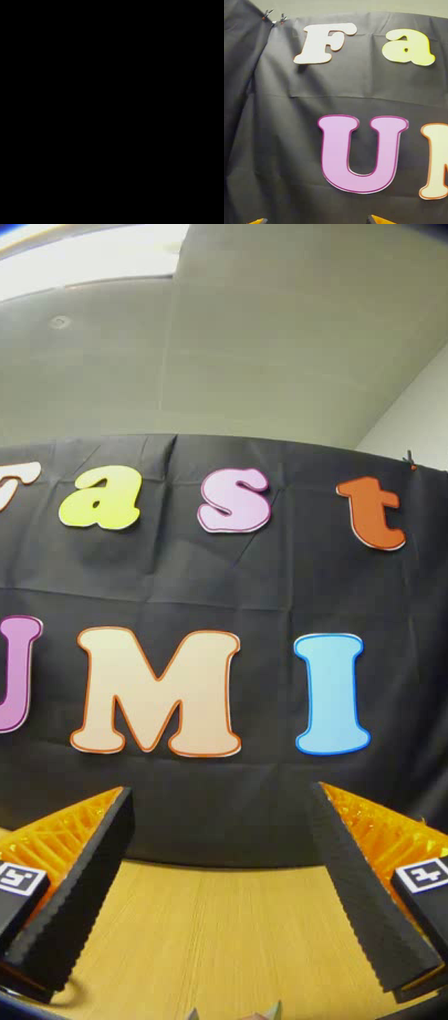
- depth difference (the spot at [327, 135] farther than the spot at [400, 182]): 10 centimeters
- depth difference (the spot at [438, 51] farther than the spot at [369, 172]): 10 centimeters
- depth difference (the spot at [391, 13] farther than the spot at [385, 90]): 14 centimeters
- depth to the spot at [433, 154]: 57 centimeters
